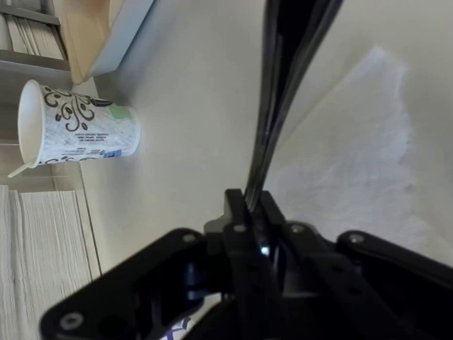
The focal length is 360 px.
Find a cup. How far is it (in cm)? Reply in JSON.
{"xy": [74, 127], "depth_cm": 35.4}
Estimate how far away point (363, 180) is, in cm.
21.1
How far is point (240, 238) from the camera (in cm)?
12.1
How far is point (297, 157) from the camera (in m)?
0.25
